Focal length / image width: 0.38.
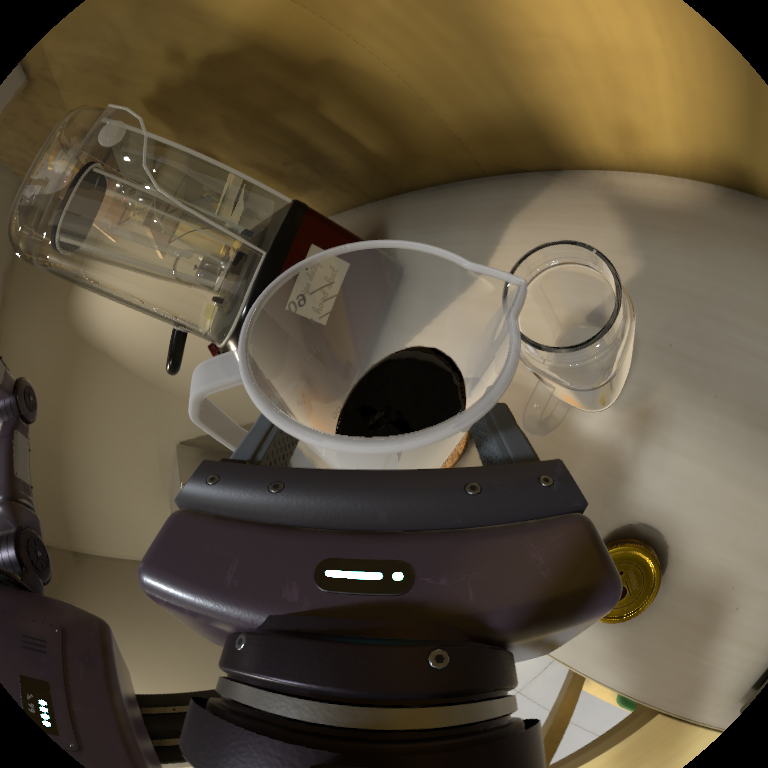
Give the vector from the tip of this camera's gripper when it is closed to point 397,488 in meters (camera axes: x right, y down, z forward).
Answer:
(0.002, 0.020, -0.094)

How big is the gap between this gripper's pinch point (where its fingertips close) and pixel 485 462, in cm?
7.0

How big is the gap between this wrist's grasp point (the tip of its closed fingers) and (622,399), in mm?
194

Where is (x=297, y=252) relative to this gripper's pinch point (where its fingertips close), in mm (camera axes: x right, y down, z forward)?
(-100, -156, 138)

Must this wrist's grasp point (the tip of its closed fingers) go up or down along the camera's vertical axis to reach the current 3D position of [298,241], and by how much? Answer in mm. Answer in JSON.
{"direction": "up", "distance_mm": 169}

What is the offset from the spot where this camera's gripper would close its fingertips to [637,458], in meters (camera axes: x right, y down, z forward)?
(0.198, 0.052, 0.000)

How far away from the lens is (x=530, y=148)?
0.24 m

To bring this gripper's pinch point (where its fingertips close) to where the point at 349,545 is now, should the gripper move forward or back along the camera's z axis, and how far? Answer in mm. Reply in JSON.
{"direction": "back", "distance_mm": 110}

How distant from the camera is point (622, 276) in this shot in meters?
0.20

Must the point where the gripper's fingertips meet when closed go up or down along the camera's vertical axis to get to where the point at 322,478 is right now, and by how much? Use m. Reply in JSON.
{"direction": "down", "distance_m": 0.019}

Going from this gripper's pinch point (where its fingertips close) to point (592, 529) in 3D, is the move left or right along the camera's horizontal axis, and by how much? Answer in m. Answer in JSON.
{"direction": "right", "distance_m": 0.047}

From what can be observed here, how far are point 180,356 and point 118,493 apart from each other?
233.9 centimetres

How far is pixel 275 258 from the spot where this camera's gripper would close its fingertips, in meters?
0.23

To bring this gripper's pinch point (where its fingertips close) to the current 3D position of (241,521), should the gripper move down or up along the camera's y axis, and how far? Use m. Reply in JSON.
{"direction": "down", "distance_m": 0.027}

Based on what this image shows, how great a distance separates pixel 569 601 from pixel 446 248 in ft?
1.29

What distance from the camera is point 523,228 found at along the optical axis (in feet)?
0.92

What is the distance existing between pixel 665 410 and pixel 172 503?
248.7cm

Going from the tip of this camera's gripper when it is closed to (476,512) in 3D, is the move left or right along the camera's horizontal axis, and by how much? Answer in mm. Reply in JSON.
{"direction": "right", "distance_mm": 20}

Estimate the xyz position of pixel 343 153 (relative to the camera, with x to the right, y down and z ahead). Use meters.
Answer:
(-0.068, -0.386, 0.382)

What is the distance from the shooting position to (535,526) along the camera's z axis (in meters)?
0.05
